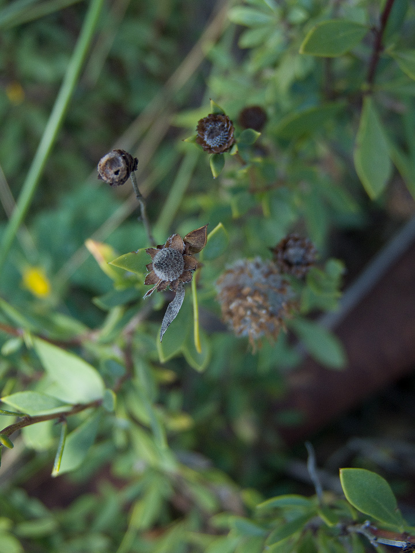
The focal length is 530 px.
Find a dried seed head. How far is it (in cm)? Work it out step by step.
Pixel: (254, 299)
Opposite edges: (241, 260), (267, 336)
Span in the image = √((267 - 241)² + (336 - 260)²) = 80 px
Physical span ≈ 2.0 cm
Depth = focal length × physical span / span in the image = 530 × 2.0 / 80 = 13.2 cm
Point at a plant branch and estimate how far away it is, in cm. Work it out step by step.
Pixel: (142, 209)
Opposite edges: (131, 171), (153, 245)
Span in the image = √((153 - 131)² + (245 - 171)²) = 77 px
Physical span ≈ 1.6 cm
Depth = focal length × physical span / span in the image = 530 × 1.6 / 77 = 11.0 cm
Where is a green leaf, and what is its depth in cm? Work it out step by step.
Pixel: (372, 151)
Opposite edges: (367, 96), (375, 197)
Span in the image = √((375 - 367)² + (197 - 96)²) = 101 px
Physical span ≈ 2.9 cm
Depth = focal length × physical span / span in the image = 530 × 2.9 / 101 = 15.2 cm
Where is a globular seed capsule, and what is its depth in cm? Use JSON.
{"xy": [116, 167], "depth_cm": 10.5}
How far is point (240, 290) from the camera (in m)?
0.13
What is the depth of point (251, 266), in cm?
13.1
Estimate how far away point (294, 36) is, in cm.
16.5
